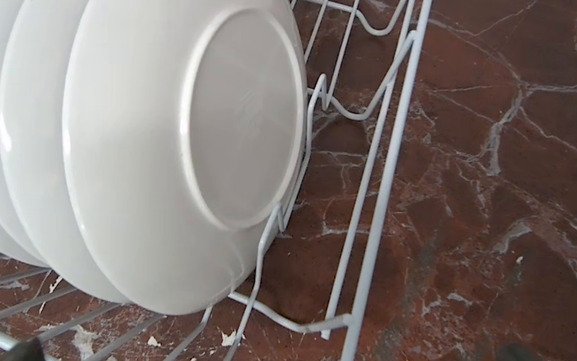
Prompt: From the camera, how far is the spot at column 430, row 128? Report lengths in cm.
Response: 35.4

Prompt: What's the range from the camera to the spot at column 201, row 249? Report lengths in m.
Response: 0.229

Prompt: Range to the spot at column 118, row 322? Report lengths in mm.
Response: 311

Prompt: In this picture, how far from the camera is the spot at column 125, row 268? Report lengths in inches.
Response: 7.9

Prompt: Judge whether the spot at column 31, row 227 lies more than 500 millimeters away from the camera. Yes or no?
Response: No

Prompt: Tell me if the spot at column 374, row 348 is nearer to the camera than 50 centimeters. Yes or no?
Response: Yes

